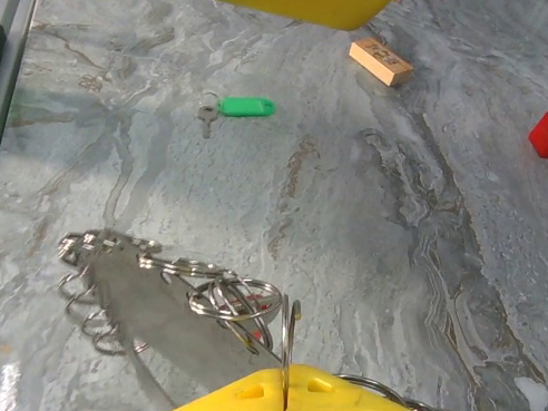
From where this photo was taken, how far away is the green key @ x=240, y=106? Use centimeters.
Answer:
Around 35.6 centimeters.
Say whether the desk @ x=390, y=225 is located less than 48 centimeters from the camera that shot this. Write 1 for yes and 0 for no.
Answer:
1
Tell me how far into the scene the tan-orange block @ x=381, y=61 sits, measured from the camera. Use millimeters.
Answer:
Around 419 millimeters.
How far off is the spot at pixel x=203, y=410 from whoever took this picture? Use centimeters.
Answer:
Around 7.1 centimeters.
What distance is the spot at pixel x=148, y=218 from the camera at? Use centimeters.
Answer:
Around 27.1 centimeters.
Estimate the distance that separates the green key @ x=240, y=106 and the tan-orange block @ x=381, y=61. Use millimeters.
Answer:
Around 155 millimeters.
